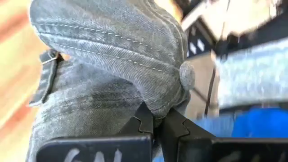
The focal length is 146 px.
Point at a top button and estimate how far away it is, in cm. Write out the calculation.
Position in the image: (186, 74)
Opposite edges: (185, 61), (188, 90)
Span in the image = √((188 - 185)² + (90 - 61)²) = 29 px
Real span ≈ 2.0 cm
Distance from the camera = focal length × real span / span in the image = 146 × 2.0 / 29 = 10.1 cm
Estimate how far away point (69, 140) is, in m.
0.034
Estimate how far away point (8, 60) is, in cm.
25.0
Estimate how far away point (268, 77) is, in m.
1.895
